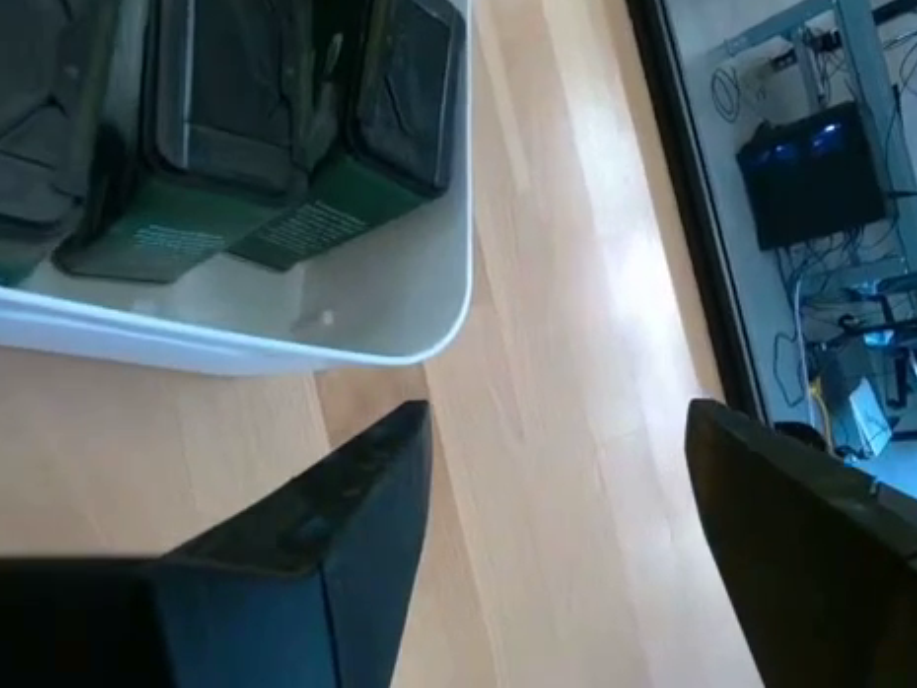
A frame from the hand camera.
- Report the distance the white rectangular plastic tray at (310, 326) lies ahead of the fingertips along the gripper's heading. (Unit: cm)
- approximately 10.0 cm
- Hey, is the hand aimed at the white rectangular plastic tray to within about 3.4 cm?
- no
